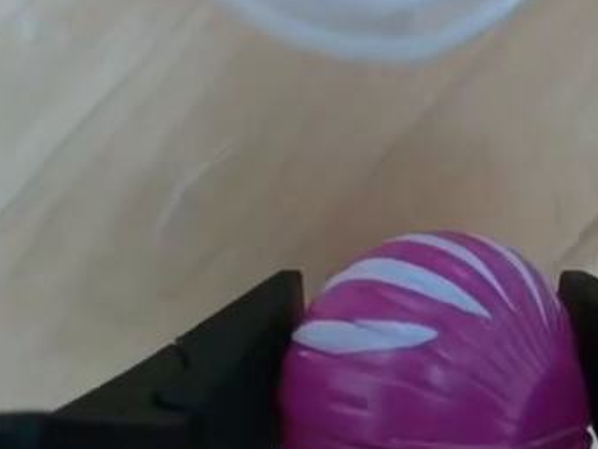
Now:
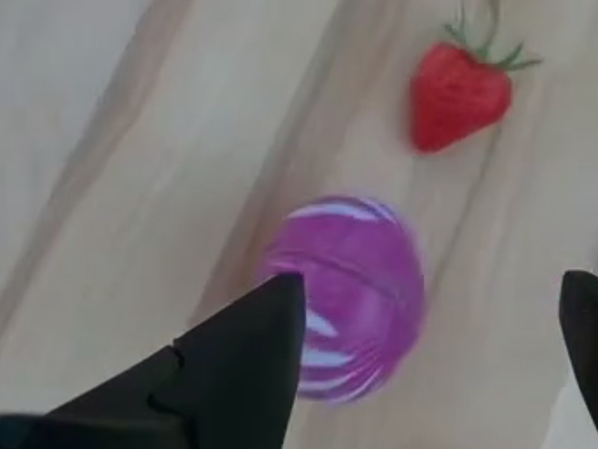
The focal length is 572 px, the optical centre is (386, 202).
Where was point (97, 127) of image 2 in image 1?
out of view
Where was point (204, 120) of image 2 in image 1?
out of view
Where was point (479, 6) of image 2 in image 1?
out of view
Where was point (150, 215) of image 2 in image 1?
out of view
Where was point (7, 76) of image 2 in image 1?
[569, 122]
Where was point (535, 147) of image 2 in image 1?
out of view
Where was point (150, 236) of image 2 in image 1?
out of view
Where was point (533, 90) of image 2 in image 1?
out of view
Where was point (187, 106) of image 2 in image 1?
out of view
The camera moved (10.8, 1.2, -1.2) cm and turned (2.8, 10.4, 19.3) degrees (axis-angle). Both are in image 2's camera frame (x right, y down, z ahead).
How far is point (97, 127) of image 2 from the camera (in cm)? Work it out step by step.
In image 1: out of view, so can't triangulate
Depth ≈ 15.3 cm
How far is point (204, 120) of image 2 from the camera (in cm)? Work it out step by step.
In image 1: out of view, so can't triangulate
Depth ≈ 16.5 cm
